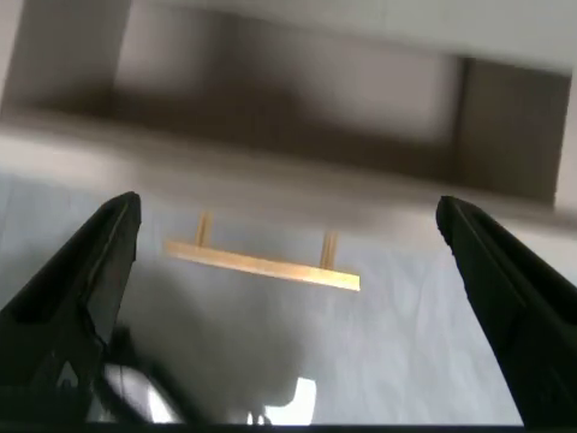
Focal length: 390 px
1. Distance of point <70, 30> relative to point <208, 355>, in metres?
About 0.564m.
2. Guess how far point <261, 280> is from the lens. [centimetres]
About 69.9cm.
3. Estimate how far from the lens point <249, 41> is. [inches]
About 14.8in.
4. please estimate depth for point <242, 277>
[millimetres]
About 696mm.
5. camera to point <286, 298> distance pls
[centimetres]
About 69.8cm.
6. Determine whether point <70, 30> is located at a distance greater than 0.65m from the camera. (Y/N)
N.
